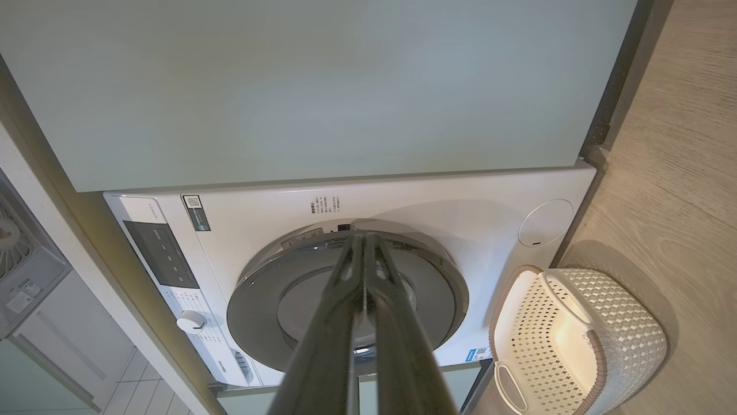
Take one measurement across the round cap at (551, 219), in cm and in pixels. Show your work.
Real size ≈ 11.3 cm
Edges: (518, 239), (573, 207)
Apparent size = √((573 − 518)² + (239 − 207)²) = 64 px
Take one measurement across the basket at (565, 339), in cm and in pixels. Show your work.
Real size ≈ 31.0 cm
Edges: (489, 339), (666, 339)
Apparent size = 666 − 489 = 177 px
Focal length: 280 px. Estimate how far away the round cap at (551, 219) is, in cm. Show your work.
Distance = focal length × real size ÷ apparent size = 280 × 11.3 ÷ 64 = 49.4 cm
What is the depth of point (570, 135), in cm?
42.3
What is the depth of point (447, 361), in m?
0.76
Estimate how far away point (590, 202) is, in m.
0.51
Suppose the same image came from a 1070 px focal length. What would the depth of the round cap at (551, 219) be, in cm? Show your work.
Distance = focal length × real size ÷ apparent size = 1070 × 11.3 ÷ 64 = 188.9 cm
